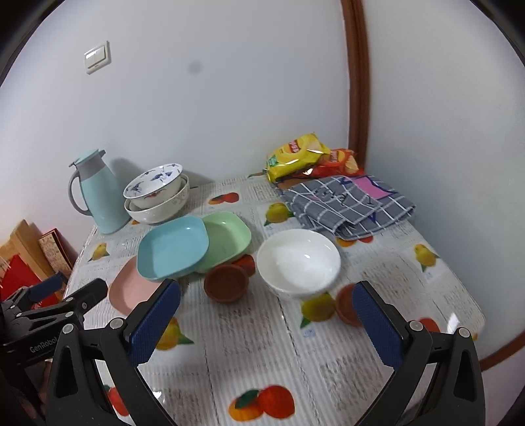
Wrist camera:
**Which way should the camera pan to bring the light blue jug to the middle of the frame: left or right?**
Left

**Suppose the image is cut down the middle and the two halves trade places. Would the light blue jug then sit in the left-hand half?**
No

